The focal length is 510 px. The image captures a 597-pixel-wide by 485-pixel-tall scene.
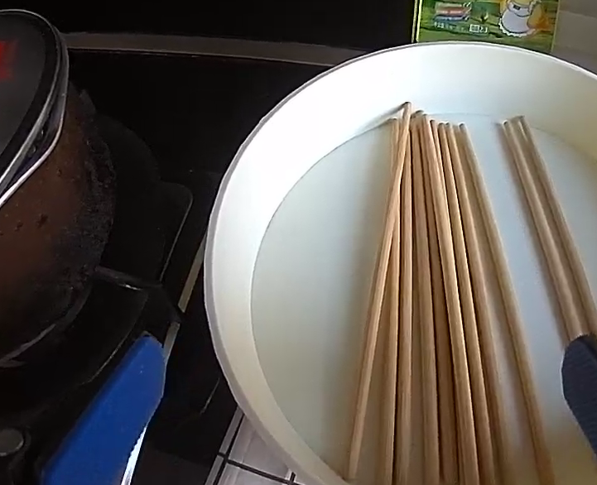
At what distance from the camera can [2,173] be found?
170mm

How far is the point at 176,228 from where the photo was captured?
33.2cm

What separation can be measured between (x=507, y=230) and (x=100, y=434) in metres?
0.264

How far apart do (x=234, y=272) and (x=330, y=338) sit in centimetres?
6.1

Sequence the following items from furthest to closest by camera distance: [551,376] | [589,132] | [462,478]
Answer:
[589,132], [551,376], [462,478]

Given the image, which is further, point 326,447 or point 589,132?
point 589,132

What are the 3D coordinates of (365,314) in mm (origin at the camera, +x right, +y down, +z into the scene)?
(36, 40, 273)

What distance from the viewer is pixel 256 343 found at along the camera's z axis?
0.269 m

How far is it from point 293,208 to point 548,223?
6.25 inches

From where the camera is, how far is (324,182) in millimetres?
318

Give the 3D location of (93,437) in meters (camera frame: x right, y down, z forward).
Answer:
(-0.038, 0.036, 0.082)

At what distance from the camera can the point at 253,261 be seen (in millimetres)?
291

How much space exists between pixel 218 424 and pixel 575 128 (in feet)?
0.972

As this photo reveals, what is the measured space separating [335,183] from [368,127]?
0.049 metres

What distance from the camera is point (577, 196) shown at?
29.4 centimetres

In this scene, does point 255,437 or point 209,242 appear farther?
point 255,437

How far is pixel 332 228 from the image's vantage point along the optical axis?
30.1 cm

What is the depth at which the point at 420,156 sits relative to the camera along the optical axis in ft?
1.036

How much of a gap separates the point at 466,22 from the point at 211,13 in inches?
8.77

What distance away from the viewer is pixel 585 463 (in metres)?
0.214

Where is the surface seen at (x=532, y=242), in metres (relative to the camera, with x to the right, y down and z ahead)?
(0.140, 0.002, 0.282)

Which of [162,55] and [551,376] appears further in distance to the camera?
[162,55]

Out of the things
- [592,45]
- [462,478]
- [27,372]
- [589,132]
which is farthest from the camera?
[592,45]
